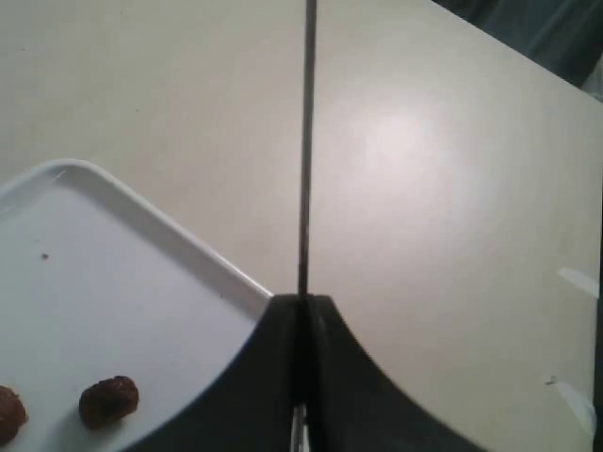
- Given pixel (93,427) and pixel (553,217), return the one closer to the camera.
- pixel (93,427)
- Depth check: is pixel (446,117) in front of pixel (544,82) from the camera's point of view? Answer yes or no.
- yes
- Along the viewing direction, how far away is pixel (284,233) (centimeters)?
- 35.9cm
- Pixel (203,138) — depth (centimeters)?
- 39.0cm
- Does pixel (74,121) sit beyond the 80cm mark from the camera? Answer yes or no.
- no
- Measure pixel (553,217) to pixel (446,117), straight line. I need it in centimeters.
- 15.6cm
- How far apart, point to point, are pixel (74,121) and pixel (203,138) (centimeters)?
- 9.6cm
